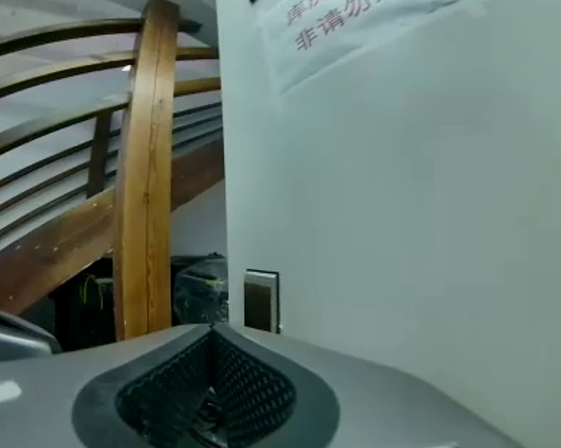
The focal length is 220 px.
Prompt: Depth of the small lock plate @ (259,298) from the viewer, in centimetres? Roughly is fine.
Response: 34cm.

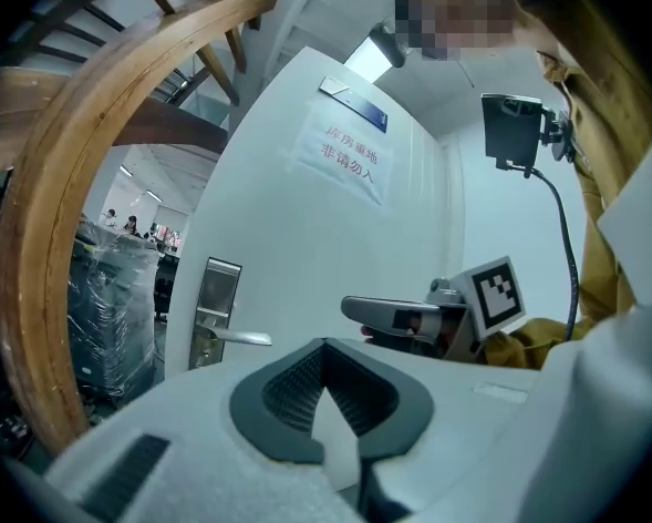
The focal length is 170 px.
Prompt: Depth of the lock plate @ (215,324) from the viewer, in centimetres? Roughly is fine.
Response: 29cm.

